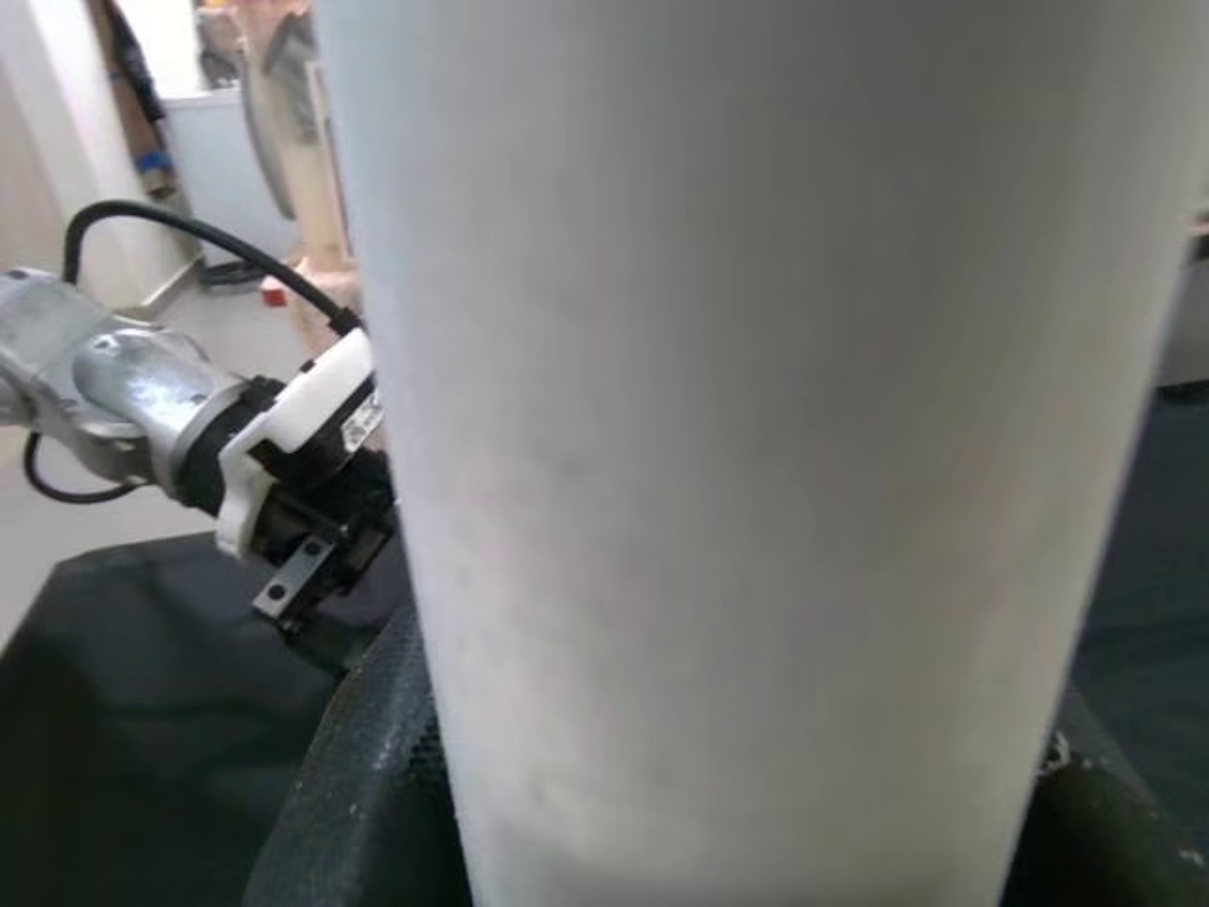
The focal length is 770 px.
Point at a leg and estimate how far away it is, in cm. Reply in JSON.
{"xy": [754, 433], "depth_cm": 4.1}
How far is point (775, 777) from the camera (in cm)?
5.1
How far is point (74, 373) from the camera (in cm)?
28.2
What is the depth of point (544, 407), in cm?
4.4
